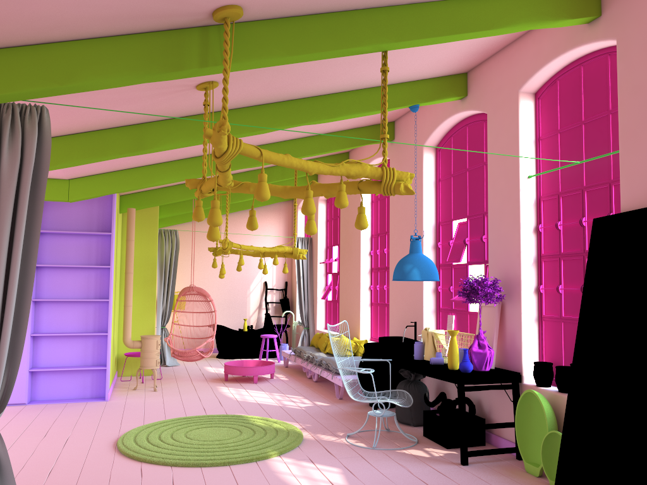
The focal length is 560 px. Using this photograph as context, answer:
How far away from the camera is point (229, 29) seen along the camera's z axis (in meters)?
3.65

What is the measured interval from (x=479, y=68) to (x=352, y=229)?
4.34 metres

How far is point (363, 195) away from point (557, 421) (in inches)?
220

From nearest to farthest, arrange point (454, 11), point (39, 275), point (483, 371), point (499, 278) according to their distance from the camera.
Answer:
point (454, 11) < point (483, 371) < point (499, 278) < point (39, 275)

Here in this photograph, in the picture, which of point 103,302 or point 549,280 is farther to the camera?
point 103,302

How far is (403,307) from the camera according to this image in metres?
7.97

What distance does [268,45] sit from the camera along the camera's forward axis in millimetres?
3723

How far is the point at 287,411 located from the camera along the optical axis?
7264 millimetres

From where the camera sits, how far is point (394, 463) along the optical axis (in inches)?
202

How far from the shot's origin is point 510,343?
5.60 m

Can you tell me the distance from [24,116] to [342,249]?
738 cm

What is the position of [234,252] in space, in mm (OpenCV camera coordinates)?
(-1619, 72, 10144)

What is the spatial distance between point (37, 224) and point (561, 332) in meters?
4.45

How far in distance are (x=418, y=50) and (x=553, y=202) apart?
193cm

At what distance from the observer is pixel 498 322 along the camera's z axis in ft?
18.6

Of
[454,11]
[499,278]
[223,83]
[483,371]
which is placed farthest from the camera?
[499,278]

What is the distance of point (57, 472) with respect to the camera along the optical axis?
15.8ft

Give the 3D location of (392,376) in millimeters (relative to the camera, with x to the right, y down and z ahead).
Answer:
(902, 1682, 7374)

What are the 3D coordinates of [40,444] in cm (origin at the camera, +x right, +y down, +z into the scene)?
(-285, 197, 563)

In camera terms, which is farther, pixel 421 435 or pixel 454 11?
pixel 421 435

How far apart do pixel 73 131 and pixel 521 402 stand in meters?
4.78

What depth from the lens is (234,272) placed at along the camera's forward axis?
13.8 meters

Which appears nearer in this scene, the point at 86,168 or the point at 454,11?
the point at 454,11
